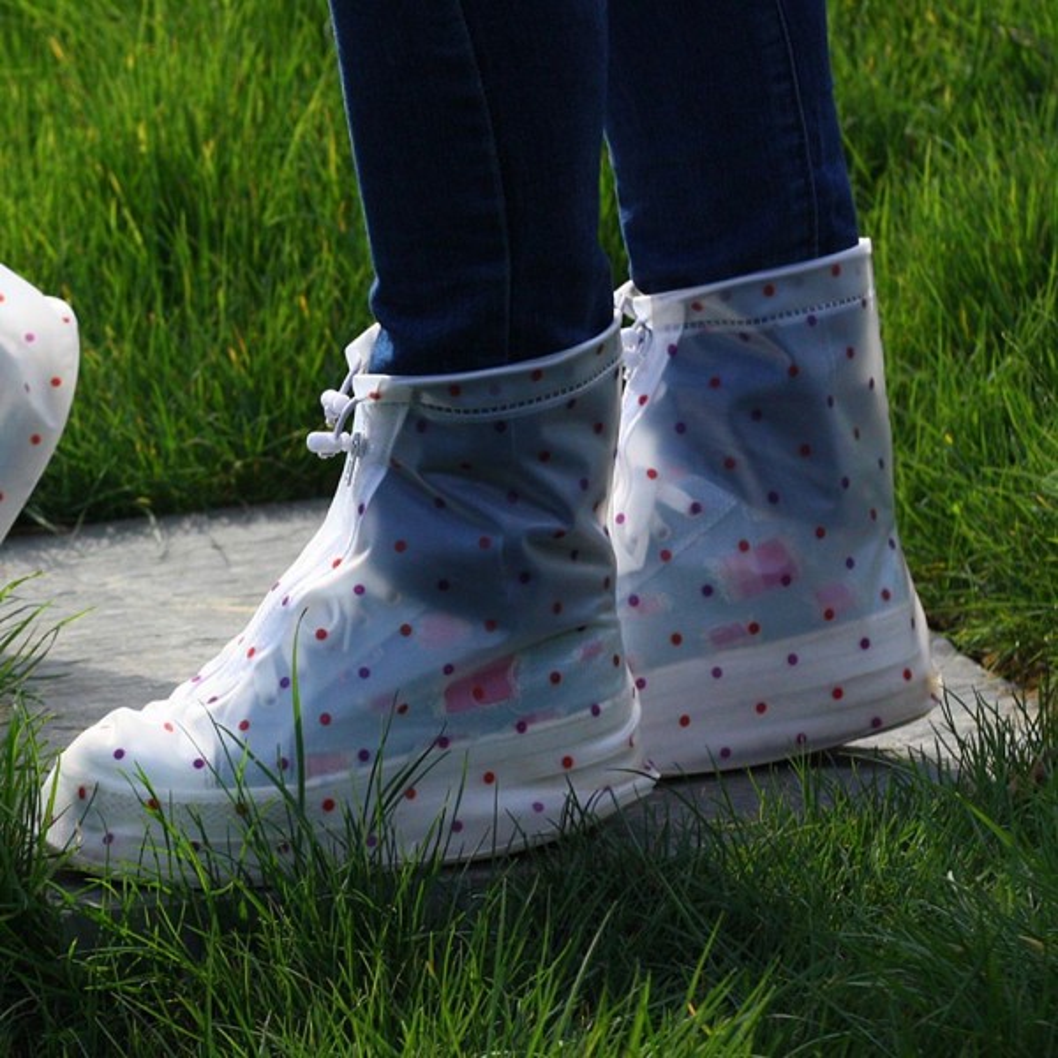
Let me know the depth of the white shoe cover at x=404, y=642. A rough figure will do. Reply in plain English.
Relative to the camera, the white shoe cover at x=404, y=642 sits at a depth of 1.4 m.
What size is the white shoe cover at x=404, y=642 along its longest edge? A rough figure will do. Reply in plain English.
The estimated length of the white shoe cover at x=404, y=642 is 0.3 m.
